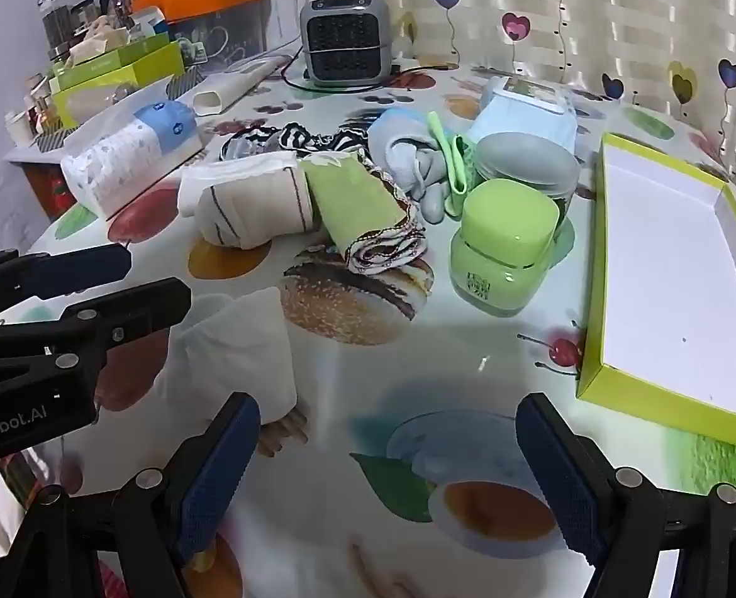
Checking: how far is pixel (200, 471) from my camera right now?
3.0 inches.
pixel (146, 217) further from lens than pixel (663, 67)
Nope.
Give the depth of pixel (448, 470) relative to the camera.
6.3 inches.
